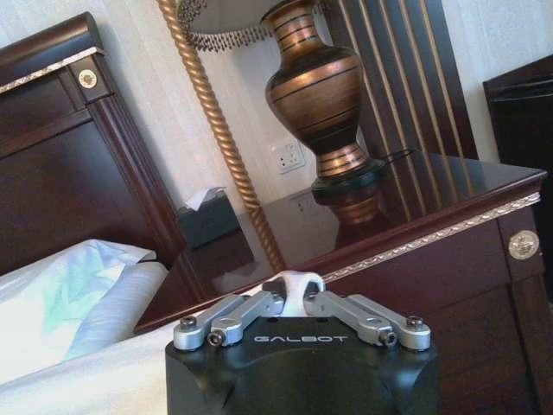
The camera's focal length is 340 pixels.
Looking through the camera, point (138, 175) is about 863 mm away.
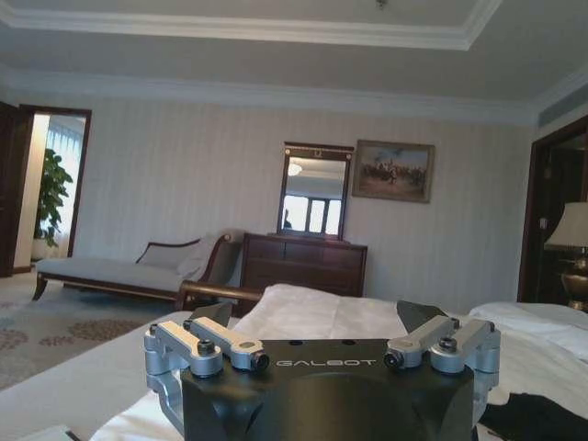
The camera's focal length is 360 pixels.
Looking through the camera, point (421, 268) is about 3671 mm away.
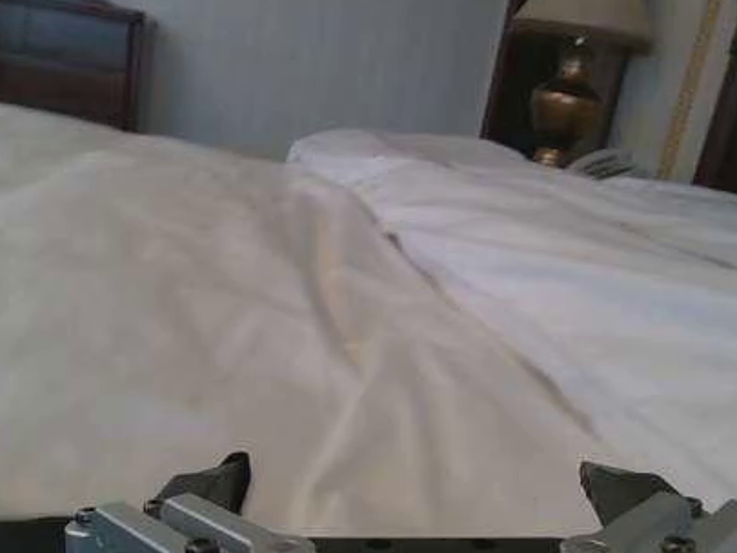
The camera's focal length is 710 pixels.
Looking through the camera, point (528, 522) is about 301 mm away.
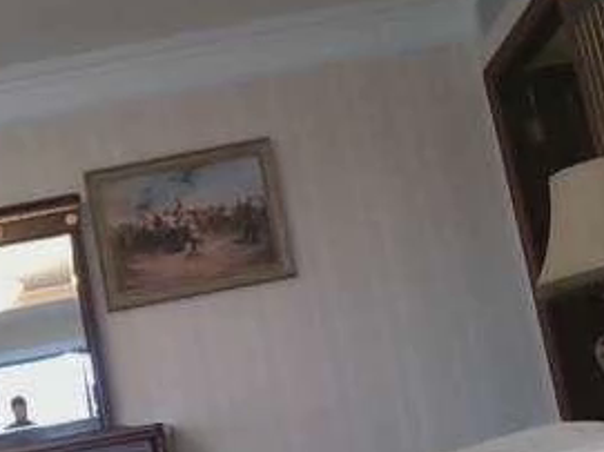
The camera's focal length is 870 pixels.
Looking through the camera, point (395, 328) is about 3582 mm away.
